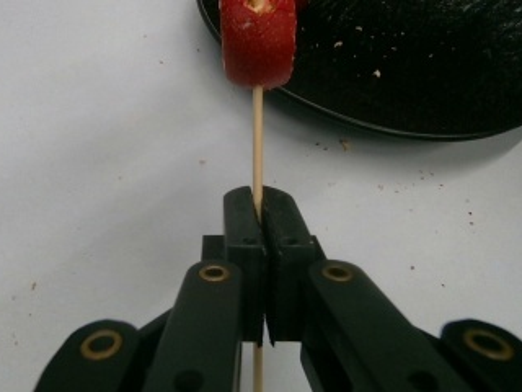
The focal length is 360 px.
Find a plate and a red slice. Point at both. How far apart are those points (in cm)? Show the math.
Plate: pixel (437, 69), depth ≈ 19.6 cm
Red slice: pixel (258, 26), depth ≈ 8.4 cm
Gap in the image plane ≈ 11.7 cm
Depth gap = 19.6 - 8.4 = 11.2 cm
Straight-line distance = √(gap in the image plane² + depth gap²) = √(11.7² + 11.2²) = 16.2 cm
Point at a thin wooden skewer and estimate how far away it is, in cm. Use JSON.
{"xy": [258, 92], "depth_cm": 9.3}
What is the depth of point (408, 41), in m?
0.209
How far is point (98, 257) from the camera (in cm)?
13.7
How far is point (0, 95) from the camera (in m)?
0.173
